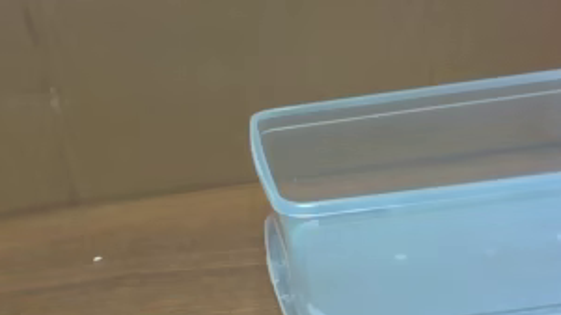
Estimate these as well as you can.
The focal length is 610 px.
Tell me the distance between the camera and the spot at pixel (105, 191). Depth: 0.623 meters.
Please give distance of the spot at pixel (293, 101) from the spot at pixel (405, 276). Around 0.281 meters, point to point.
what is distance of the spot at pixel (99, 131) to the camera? 0.597 meters or so.
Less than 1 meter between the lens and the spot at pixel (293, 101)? yes
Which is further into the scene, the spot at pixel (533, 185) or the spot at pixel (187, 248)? It would be the spot at pixel (187, 248).
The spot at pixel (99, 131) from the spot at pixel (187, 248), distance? Just about 0.166 meters.
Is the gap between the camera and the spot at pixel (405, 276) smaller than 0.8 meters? yes
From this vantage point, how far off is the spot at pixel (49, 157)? It's about 0.601 meters away.
